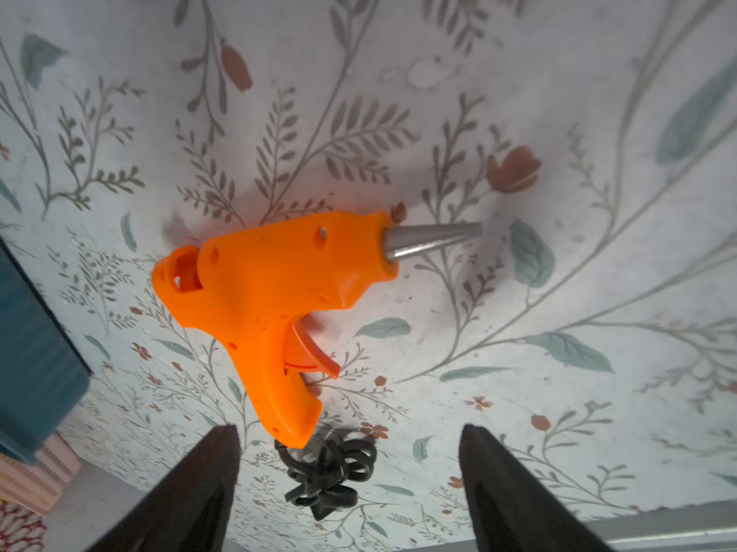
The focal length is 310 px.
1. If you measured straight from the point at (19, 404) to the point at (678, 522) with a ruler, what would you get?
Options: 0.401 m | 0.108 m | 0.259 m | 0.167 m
0.401 m
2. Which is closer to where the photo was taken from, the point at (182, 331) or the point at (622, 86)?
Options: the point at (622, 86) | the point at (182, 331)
the point at (622, 86)
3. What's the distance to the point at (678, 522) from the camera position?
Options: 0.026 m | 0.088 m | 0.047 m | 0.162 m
0.162 m
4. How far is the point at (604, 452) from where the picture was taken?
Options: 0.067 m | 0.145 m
0.145 m
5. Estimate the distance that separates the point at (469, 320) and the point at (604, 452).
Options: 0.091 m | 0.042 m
0.091 m
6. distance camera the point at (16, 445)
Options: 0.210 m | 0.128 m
0.210 m
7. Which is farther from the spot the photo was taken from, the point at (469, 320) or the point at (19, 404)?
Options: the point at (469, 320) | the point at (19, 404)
the point at (19, 404)
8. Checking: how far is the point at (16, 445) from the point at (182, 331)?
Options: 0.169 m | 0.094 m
0.169 m
